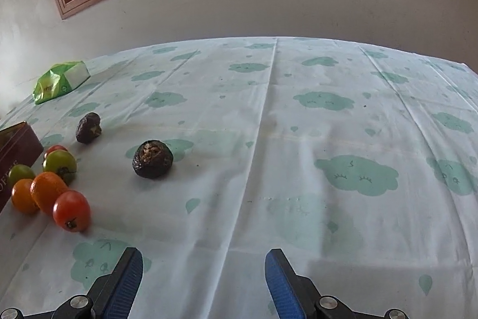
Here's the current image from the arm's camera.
The true width of the dark wrinkled fruit at pixel 152,158 is 3.4 centimeters.
Looking through the camera, the orange at pixel 48,185 is about 18.6 centimeters away.
